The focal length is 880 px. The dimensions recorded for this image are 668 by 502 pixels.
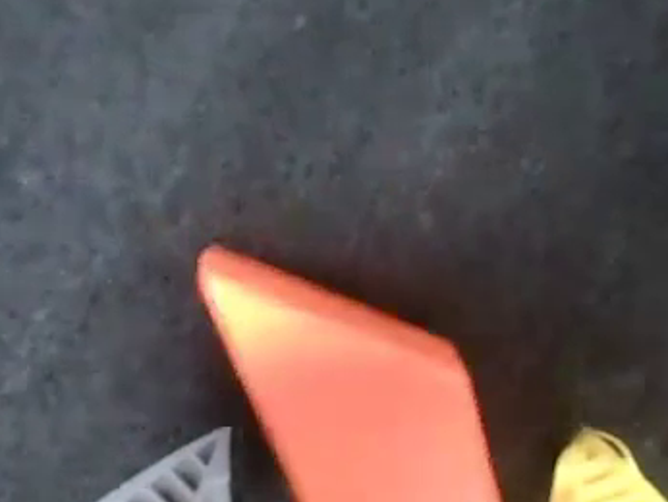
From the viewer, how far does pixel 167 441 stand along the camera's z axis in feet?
0.380

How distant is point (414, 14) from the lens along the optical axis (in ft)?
0.315

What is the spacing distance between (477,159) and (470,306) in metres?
0.019

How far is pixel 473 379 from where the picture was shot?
115 millimetres

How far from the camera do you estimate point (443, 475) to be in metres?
0.110

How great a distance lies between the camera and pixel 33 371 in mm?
110

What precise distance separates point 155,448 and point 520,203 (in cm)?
5.7

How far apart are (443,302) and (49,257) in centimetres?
4.8

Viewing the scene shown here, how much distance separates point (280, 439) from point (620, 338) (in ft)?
0.148

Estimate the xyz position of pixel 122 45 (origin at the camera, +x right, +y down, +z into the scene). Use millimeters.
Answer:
(-23, -22, 95)

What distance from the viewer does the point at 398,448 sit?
0.357ft

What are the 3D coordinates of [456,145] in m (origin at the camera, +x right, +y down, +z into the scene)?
(0.014, -0.012, 0.102)

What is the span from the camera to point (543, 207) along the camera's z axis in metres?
0.106

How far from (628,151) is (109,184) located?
0.060 meters

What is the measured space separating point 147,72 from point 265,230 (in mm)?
22

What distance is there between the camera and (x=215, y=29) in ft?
0.312

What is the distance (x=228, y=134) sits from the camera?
10.0 cm

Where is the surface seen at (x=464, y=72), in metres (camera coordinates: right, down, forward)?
(0.014, -0.019, 0.099)
